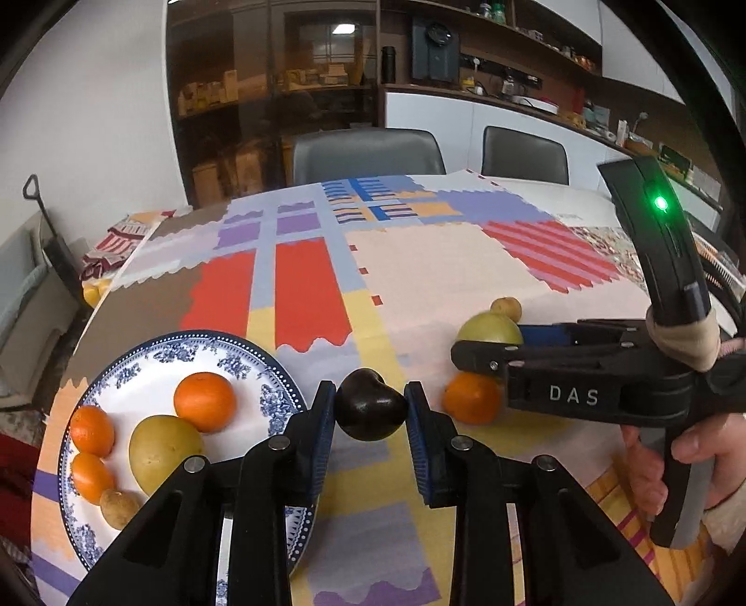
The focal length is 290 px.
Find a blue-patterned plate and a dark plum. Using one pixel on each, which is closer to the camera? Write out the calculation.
Blue-patterned plate: pixel (261, 368), depth ~ 18.0 cm
Dark plum: pixel (369, 404), depth ~ 10.4 cm
Comparison: 10.4 < 18.0
Closer to the camera: dark plum
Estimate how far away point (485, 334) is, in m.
0.165
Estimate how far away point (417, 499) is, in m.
0.129
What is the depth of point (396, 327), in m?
0.226
